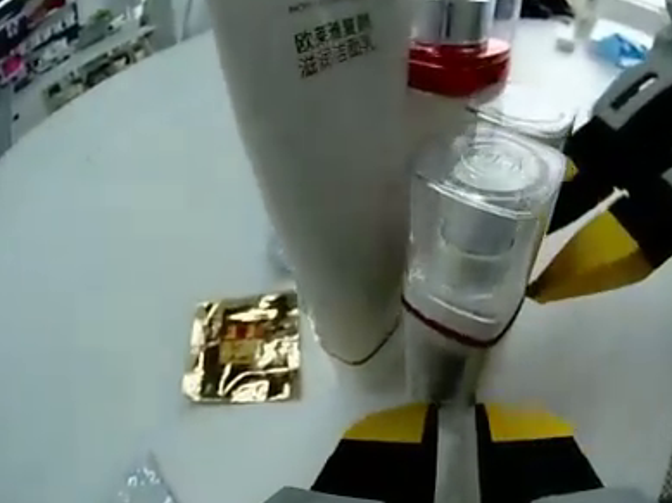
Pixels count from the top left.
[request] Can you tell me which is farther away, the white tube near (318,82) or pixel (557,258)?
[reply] pixel (557,258)
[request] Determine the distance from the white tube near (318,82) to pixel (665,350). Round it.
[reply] approx. 8 inches
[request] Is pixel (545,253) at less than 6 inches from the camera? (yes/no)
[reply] no
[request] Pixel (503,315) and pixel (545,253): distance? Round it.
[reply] approx. 6 inches
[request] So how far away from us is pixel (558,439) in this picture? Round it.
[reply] approx. 3 inches
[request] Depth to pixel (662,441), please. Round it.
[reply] approx. 4 inches
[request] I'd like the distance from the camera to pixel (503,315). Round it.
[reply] approx. 3 inches
